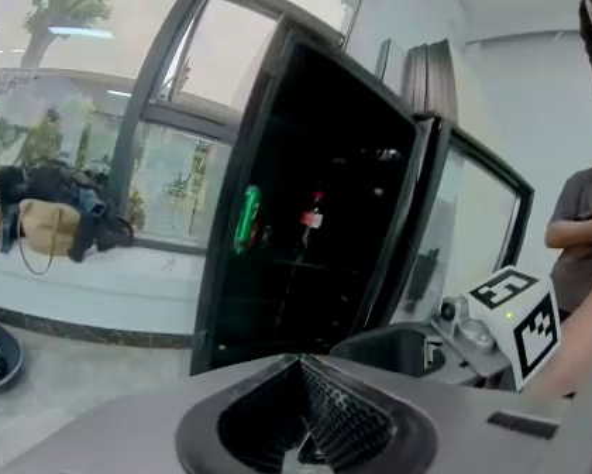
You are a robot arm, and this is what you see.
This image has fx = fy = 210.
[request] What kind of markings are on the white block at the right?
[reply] It has black-and-white square marker patterns on its faces.
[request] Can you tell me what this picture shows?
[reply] A robot or hand-held gripper faces an open black cabinet with a few drinks inside, in a bright room with large windows.
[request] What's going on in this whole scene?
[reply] A gripper points toward a dark, open fridge-like cabinet holding a green item and a bottle with red on it. To the left, a tan bag and some dark clothing rest on a ledge by windows that look out on greenery. A person in a dark shirt stands at the right edge, near a white block with printed markers.
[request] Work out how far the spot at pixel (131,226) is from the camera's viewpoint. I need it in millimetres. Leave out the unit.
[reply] 856
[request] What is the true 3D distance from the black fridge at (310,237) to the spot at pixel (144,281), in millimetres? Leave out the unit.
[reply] 684
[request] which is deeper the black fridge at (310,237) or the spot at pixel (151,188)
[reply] spot at pixel (151,188)
